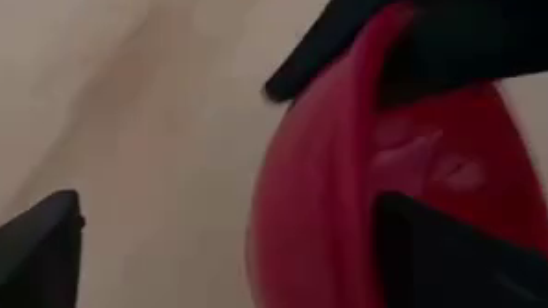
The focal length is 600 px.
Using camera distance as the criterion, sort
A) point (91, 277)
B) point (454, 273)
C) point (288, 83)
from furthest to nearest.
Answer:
1. point (91, 277)
2. point (288, 83)
3. point (454, 273)

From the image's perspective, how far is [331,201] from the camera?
0.108m

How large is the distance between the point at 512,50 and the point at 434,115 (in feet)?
0.092

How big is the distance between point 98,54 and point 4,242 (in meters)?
0.206

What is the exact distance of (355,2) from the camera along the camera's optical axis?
144mm

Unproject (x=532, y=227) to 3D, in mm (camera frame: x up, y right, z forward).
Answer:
(-18, 65, 164)

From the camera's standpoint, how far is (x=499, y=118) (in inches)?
6.61

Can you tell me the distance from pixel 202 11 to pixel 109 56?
2.10 inches

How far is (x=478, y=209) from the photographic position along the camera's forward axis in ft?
0.538

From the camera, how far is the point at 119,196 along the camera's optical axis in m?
0.257

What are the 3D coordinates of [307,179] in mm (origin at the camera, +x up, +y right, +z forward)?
(-5, 6, 113)

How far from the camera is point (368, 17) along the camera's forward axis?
14.2 centimetres

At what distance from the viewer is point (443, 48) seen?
13.8cm

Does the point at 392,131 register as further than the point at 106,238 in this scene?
No

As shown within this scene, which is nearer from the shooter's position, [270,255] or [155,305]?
[270,255]

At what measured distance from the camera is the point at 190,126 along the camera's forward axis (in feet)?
0.911

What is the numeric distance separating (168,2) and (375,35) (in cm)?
18.4

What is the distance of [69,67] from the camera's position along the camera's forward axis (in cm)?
26.4

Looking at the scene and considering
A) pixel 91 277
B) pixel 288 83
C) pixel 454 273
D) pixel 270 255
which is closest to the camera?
pixel 454 273

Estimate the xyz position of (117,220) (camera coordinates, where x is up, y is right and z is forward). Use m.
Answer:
(-0.029, -0.068, 0.254)

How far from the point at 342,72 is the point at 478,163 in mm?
62

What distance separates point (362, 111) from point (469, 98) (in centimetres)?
6.1
